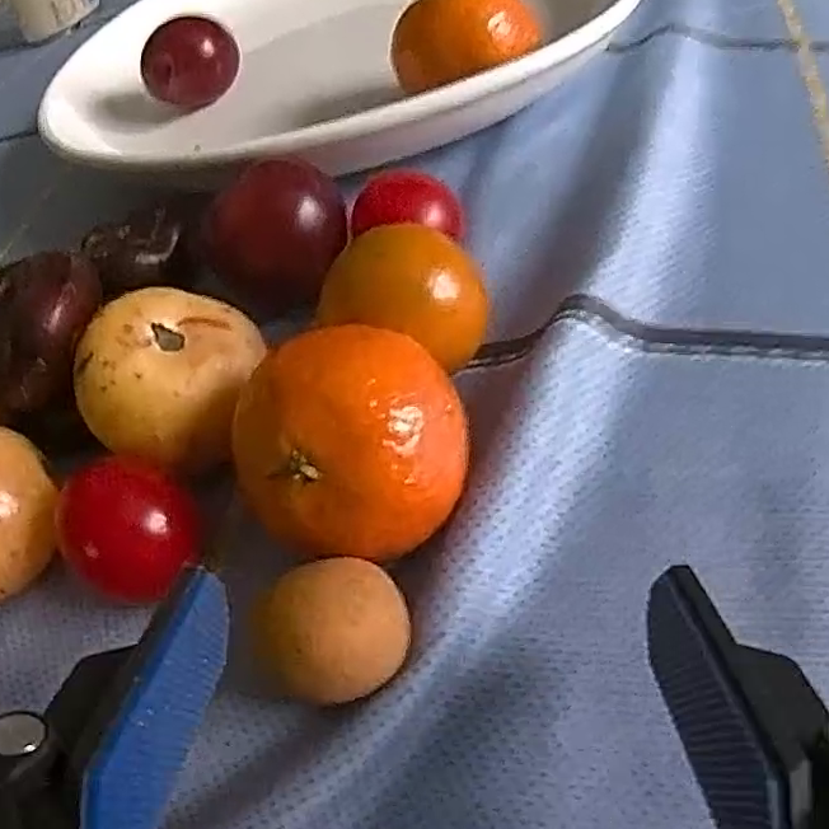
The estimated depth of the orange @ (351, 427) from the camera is 137 mm.
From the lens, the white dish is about 372 mm away.
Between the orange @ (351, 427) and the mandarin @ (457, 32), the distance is 147 mm.
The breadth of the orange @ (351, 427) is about 45 mm.
